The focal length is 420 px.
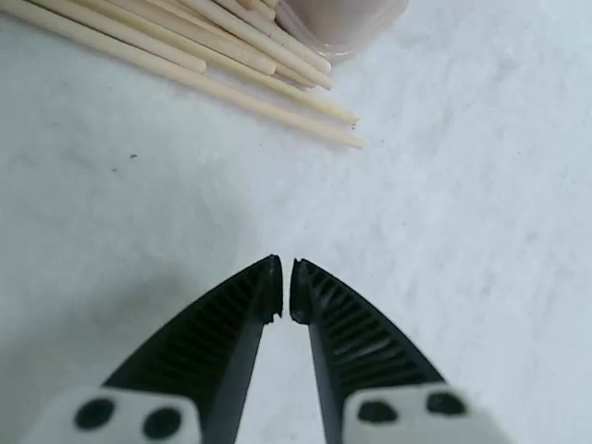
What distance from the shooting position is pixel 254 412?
0.490 ft

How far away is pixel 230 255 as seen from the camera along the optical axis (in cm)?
15.5

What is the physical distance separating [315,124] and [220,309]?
9.6cm

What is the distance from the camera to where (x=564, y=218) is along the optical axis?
0.225 meters

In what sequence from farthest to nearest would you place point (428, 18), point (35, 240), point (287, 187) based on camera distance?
point (428, 18) > point (287, 187) > point (35, 240)

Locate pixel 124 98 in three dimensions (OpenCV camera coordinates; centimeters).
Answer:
(-6.5, -4.4, 15.0)

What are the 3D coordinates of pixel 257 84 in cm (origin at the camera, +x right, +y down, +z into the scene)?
(-1.9, -5.6, 16.9)

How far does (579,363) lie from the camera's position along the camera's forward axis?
21.0 cm

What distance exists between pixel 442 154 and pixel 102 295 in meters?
0.157

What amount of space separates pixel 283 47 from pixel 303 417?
14.3cm

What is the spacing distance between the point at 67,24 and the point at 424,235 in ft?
0.530

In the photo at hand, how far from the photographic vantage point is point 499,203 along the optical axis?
20.9 centimetres

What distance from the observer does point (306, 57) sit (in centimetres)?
16.9

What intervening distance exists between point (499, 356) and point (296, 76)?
0.507 ft

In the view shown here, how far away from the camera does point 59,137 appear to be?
0.140m

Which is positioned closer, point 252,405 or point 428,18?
point 252,405

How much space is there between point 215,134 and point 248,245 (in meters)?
0.044

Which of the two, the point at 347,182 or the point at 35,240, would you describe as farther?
the point at 347,182

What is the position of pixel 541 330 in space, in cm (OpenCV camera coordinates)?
(11.5, 5.3, 20.5)

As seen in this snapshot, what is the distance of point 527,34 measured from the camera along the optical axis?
243 millimetres

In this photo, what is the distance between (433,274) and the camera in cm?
18.7

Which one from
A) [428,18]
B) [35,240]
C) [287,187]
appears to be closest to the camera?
[35,240]
